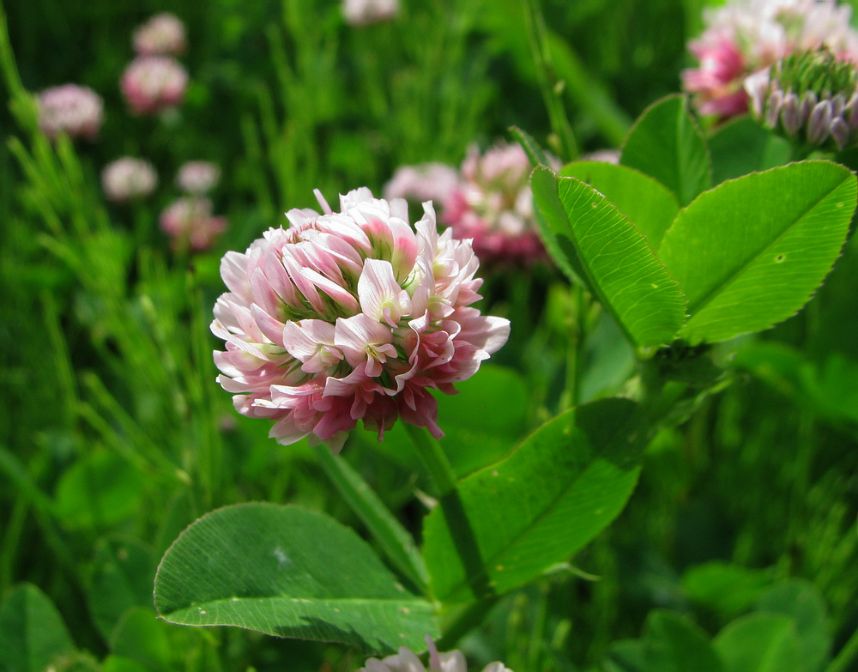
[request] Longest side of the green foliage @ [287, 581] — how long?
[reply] roughly 2.2 centimetres
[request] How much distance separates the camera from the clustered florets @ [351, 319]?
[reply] roughly 9.2 centimetres
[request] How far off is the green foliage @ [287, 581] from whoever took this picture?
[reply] roughly 10.1 centimetres
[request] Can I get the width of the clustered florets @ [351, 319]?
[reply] roughly 2.1 centimetres
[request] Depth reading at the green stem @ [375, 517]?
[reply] roughly 10.9 centimetres
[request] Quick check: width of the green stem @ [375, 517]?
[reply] roughly 0.2 centimetres
